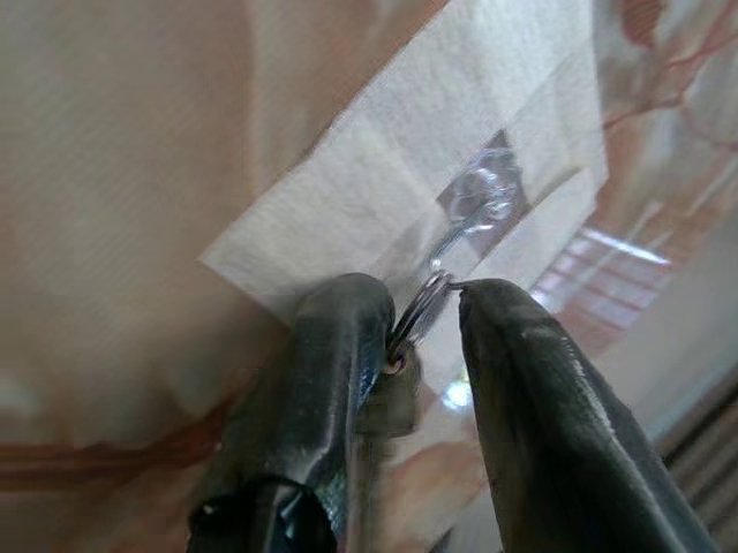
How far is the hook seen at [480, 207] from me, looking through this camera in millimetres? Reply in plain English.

It's roughly 122 mm from the lens.

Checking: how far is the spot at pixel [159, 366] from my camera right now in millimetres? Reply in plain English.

It's roughly 87 mm from the lens.

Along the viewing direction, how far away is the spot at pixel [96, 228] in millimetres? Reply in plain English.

About 71 mm.

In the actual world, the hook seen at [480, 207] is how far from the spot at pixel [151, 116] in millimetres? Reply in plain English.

Roughly 82 mm in a straight line.

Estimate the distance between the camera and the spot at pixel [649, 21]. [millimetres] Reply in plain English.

128 mm or so.

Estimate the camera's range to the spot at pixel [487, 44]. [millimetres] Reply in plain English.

About 97 mm from the camera.

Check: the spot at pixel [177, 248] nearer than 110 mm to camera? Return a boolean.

true

